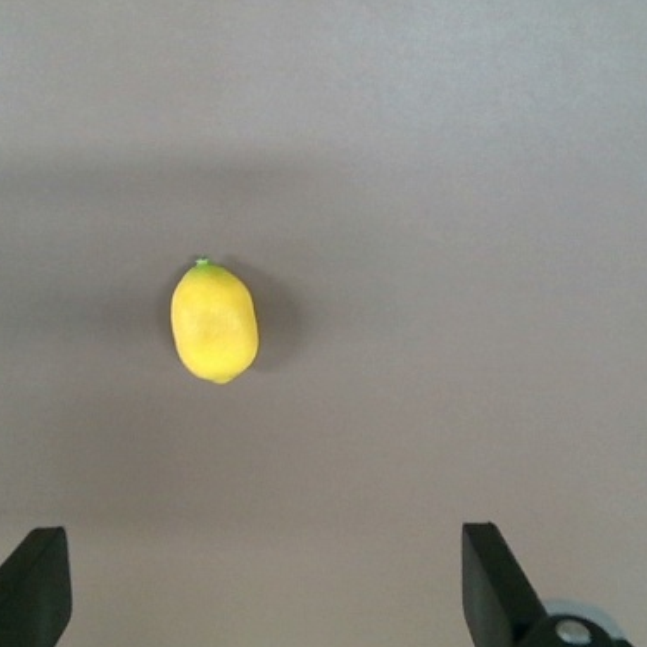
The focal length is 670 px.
Which way sideways should the lemon move so that it sits halfway across the photo horizontally?
Answer:
right
Is the lemon narrow enough to fit between fingers with a 100 mm opening?
Answer:
yes
